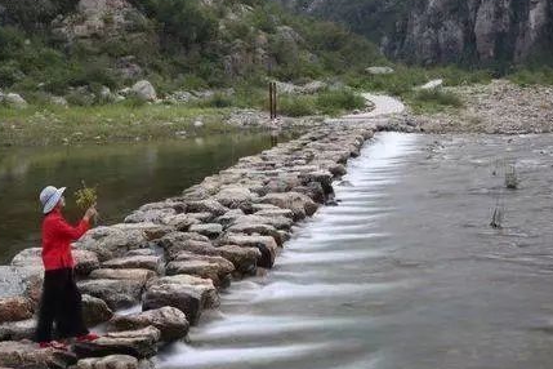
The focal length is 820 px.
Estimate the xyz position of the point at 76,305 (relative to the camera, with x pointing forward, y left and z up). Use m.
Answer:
(5.89, 1.47, -0.89)

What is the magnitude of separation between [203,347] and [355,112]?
1093 inches

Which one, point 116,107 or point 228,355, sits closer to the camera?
point 228,355

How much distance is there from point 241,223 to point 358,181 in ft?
19.1

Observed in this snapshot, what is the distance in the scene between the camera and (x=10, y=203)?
12870 mm

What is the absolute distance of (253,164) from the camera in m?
15.6

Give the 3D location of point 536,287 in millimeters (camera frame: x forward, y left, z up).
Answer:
(7228, -2220, -883)

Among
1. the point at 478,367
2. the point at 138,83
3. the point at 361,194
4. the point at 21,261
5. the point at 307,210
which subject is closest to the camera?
the point at 478,367

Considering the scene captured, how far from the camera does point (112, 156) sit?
66.5 ft

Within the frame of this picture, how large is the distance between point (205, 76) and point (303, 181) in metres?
33.0

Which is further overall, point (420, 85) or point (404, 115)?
point (420, 85)

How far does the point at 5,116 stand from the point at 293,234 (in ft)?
64.9

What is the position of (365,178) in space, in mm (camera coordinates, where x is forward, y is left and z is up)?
(14964, -1586, 99)

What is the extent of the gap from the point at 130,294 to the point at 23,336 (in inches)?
45.6

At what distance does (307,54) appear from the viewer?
184 feet

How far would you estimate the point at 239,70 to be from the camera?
156ft

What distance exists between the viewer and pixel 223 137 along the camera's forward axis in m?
26.2

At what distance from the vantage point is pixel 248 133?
89.9 feet

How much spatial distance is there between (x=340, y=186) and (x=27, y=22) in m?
33.4

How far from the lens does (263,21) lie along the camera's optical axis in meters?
55.4

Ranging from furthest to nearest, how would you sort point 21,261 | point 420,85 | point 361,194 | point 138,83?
point 420,85 → point 138,83 → point 361,194 → point 21,261

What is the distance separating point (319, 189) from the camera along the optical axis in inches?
483

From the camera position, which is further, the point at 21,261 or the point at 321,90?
the point at 321,90
